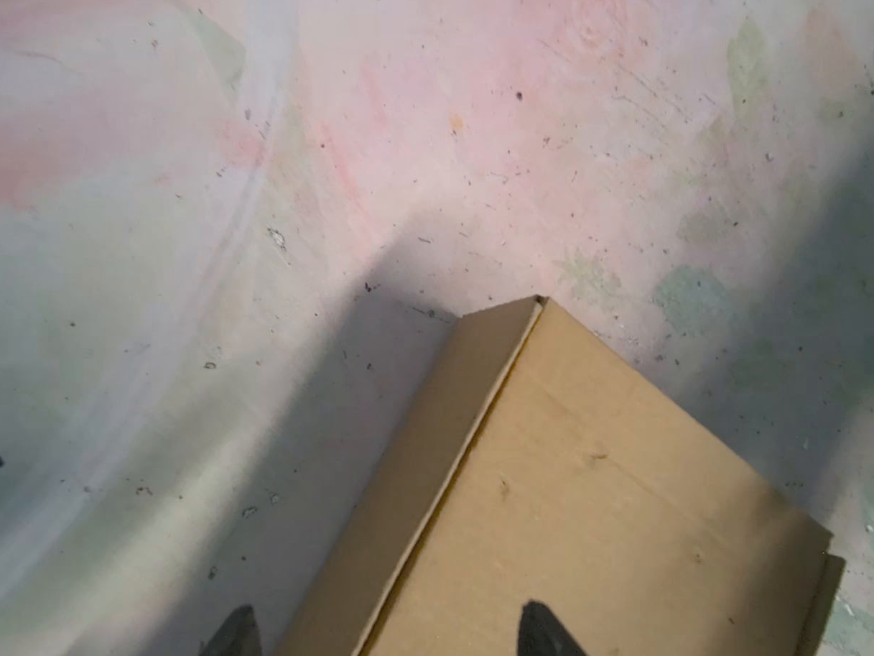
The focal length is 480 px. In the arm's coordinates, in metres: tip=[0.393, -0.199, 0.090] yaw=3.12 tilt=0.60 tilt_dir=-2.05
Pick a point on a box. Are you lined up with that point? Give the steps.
Box: at (550, 488)
Going straight down, the gripper lands at: (314, 518)
Gap right in the picture ≈ 0.060 m
Gap up in the picture ≈ 0.015 m
Picture right, in the arm's axes = (cos(yaw), sin(yaw)) = (cos(3.12), sin(3.12)) = (-1.000, 0.022)
Picture up, in the arm's axes = (-sin(yaw), cos(yaw)) = (-0.022, -1.000)
Move = gap right × picture right + gap up × picture up = 0.060 × (-1.000, 0.022) + 0.015 × (-0.022, -1.000) = (-0.060, -0.014) m
New position = tip + move = (0.393, -0.199) + (-0.060, -0.014) = (0.333, -0.213) m
Length of the move = √((-0.060)² + (-0.014)²) = 0.062 m
Lined up (within 0.02 m)? 0.062 ≥ 0.02, so no
